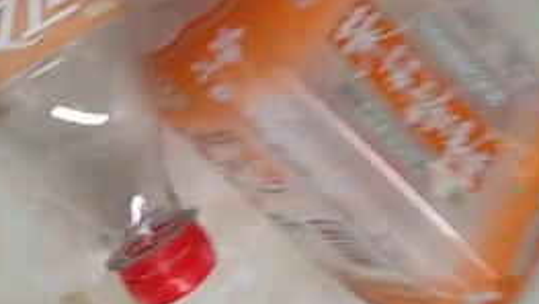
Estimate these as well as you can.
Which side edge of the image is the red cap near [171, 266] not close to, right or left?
Right
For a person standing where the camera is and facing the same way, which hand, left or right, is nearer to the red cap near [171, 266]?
Left
